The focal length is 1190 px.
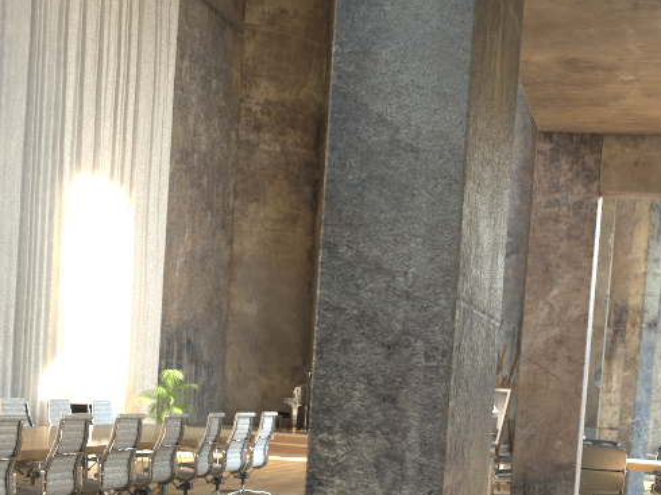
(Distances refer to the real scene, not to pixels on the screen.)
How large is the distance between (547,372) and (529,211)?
613 inches

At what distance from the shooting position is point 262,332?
26734mm

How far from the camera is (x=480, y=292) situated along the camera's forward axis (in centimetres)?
418

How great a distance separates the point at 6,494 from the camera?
300 inches

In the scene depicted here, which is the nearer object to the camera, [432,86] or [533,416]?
[432,86]

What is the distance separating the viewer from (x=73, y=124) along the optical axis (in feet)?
63.4

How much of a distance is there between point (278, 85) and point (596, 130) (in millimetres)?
16752

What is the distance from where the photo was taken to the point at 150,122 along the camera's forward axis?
22048 millimetres

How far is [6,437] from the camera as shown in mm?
7475

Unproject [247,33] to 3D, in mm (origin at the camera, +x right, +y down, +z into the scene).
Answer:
(-1755, -4522, 27243)

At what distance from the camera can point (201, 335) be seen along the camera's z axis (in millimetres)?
25040

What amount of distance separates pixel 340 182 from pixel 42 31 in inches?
606

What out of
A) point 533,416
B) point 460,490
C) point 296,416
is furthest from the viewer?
point 296,416

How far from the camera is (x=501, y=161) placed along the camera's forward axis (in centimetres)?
450

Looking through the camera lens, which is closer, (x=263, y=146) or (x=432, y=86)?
(x=432, y=86)

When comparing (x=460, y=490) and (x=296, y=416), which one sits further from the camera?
(x=296, y=416)

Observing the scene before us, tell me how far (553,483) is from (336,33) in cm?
792

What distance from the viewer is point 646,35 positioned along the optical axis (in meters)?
8.35

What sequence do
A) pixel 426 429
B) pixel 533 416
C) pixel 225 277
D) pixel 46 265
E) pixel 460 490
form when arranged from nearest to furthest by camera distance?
1. pixel 426 429
2. pixel 460 490
3. pixel 533 416
4. pixel 46 265
5. pixel 225 277

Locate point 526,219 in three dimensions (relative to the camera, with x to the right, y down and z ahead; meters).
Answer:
(4.30, -0.61, 26.33)

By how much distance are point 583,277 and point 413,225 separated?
7.72 m

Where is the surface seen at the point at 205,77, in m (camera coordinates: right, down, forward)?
(-2.47, -3.30, 25.09)

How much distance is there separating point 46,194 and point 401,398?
50.8 ft
